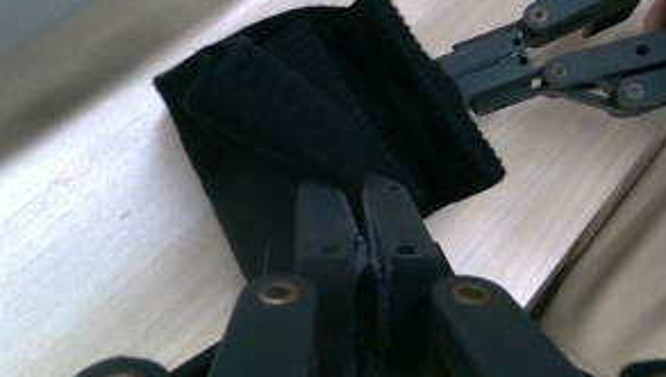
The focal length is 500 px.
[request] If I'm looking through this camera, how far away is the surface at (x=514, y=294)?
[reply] 200 mm.
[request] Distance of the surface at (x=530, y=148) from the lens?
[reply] 215 mm.
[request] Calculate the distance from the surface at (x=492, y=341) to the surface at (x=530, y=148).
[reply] 170 mm.
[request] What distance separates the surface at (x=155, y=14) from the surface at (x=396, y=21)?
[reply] 83 mm.
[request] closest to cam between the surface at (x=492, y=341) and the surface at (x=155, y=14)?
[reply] The surface at (x=492, y=341).
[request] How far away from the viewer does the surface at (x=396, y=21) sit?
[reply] 152 mm.
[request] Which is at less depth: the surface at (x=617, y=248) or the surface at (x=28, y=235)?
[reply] The surface at (x=28, y=235).
